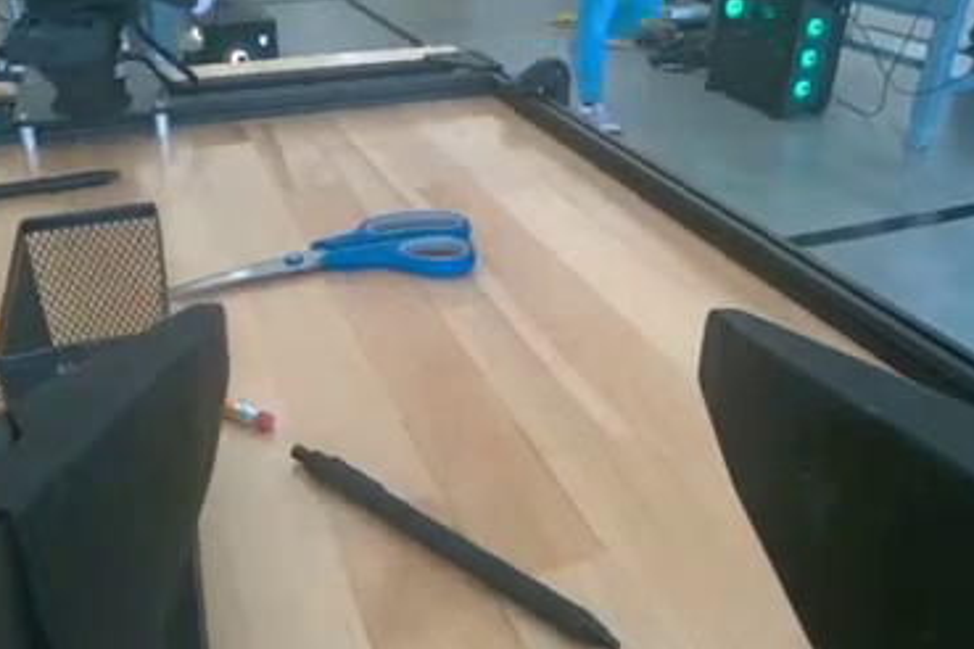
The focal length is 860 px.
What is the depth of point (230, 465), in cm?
36.0
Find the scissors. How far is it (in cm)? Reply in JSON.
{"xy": [415, 244], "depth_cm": 52.0}
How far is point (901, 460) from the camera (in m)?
0.074
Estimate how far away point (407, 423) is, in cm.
38.6
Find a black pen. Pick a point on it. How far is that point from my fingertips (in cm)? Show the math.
Where the fingertips would meet: pixel (473, 361), depth ≈ 10.9 cm
Black pen: pixel (339, 478), depth ≈ 34.5 cm
Ahead = object depth - fingertip depth = 34.5 - 10.9 = 23.6 cm
Right of the fingertips ≈ -3.1 cm
Down from the fingertips ≈ 8.8 cm
Total distance = √(ahead² + right² + down²) = √(23.6² + (-3.1)² + 8.8²) = 25.4 cm
